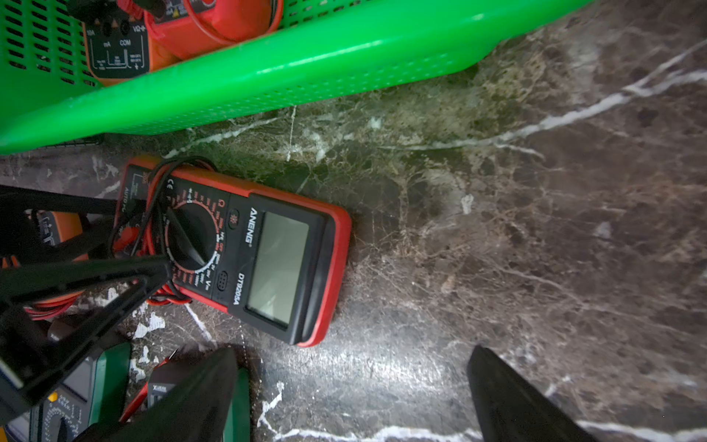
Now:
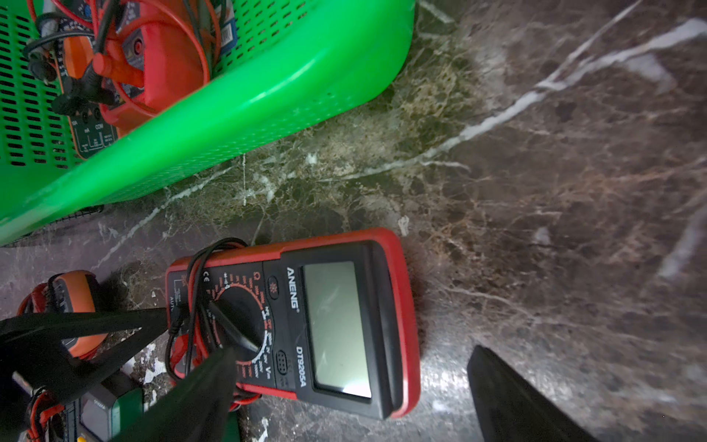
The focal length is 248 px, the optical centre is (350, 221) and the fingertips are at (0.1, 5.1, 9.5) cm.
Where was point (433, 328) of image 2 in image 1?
[482, 305]
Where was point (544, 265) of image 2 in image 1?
[601, 256]
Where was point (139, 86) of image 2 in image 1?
[206, 1]
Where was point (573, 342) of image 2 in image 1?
[615, 329]
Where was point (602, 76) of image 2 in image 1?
[687, 90]
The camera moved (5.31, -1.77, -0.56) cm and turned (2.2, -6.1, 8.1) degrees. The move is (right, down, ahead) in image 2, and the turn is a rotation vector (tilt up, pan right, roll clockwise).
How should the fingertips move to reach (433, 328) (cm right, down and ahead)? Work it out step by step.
In image 1: (482, 305)
Lens distortion: small
Corrected for the turn = (482, 305) rotated by (-2.2, 6.1, -8.1) degrees = (533, 299)
Shift in x = 533 - 433 = 100 px
Pixels from centre = 533 - 350 = 183 px
Depth = (focal length · move right - pixels from centre · move ahead) / shift = (248 · 5.31 - 183 · (-0.56)) / 100 = (1316.88 - (-102.48)) / 100 = 1419.36 / 100 = 14.2 cm
Right of the camera ≈ 4.8 cm
Down from the camera ≈ 5.7 cm
From the fingertips = (right, down, depth) - fingertips = (4.8, 5.7, 14.2) - (0.1, 5.1, 9.5) = (4.7, 0.6, 4.7) cm
Between the fingers? no
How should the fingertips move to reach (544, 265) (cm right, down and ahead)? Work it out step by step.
In image 1: (601, 256)
Lens distortion: small
Corrected for the turn = (601, 256) rotated by (-2.2, 6.1, -8.1) degrees = (666, 228)
Shift in x = 666 - 544 = 122 px
Pixels from centre = 666 - 350 = 316 px
Depth = (focal length · move right - pixels from centre · move ahead) / shift = (248 · 5.31 - 316 · (-0.56)) / 122 = (1316.88 - (-176.96)) / 122 = 1493.84 / 122 = 12.2 cm
Right of the camera ≈ 9.5 cm
Down from the camera ≈ 2.0 cm
From the fingertips = (right, down, depth) - fingertips = (9.5, 2.0, 12.2) - (0.1, 5.1, 9.5) = (9.4, -3.1, 2.7) cm
Between the fingers? no
